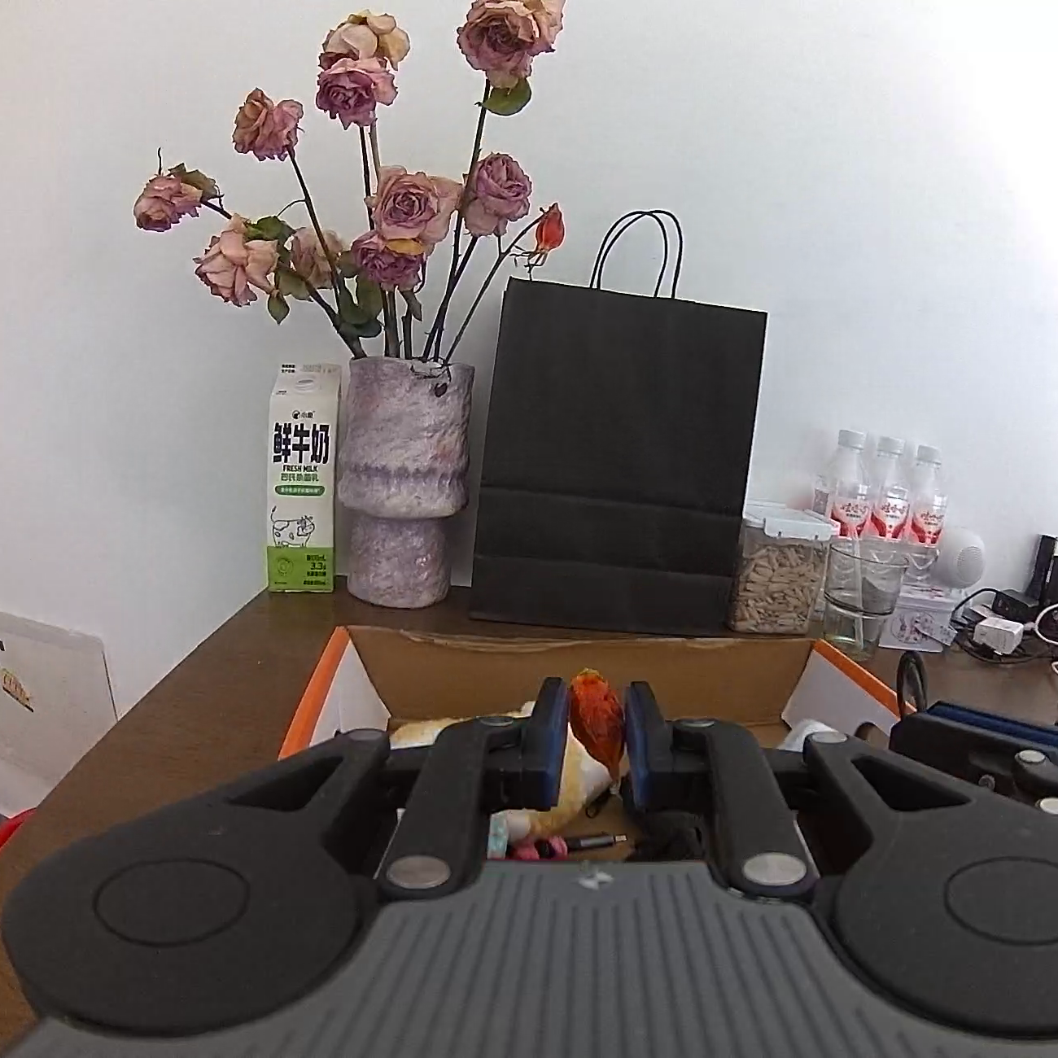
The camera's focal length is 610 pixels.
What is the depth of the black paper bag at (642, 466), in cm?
57.1
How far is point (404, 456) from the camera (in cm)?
52.4
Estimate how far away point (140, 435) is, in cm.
60.0
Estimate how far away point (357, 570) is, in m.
0.574
